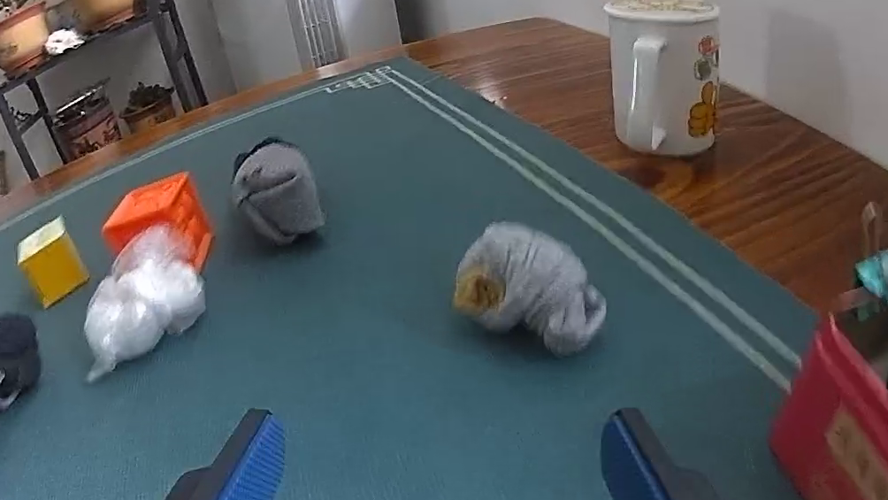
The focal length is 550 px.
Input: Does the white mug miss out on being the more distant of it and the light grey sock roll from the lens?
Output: No.
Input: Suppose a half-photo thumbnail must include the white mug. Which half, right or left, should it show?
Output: Right.
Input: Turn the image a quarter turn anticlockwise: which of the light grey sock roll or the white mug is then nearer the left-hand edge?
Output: The white mug.
